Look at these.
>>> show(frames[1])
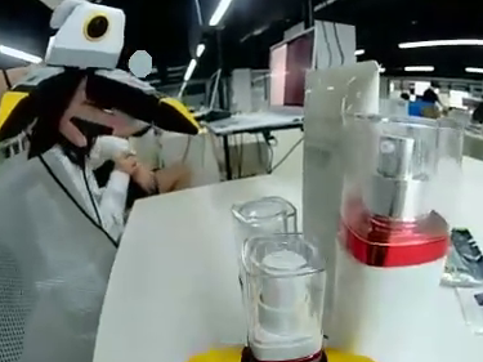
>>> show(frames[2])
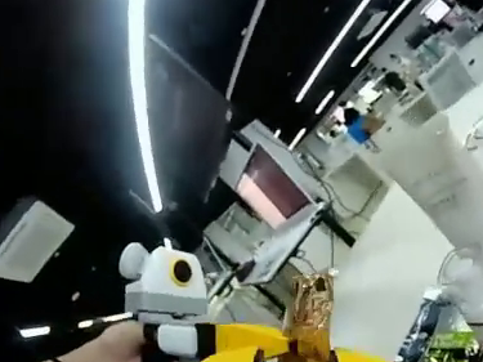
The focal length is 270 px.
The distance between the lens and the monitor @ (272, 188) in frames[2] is 804 mm.
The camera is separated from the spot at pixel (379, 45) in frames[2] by 4302 mm.
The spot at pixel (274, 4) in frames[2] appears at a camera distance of 3075 mm.
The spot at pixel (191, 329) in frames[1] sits 205 mm from the camera.
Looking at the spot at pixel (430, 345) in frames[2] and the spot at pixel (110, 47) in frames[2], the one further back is the spot at pixel (110, 47) in frames[2].
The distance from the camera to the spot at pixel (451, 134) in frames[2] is 108 mm.
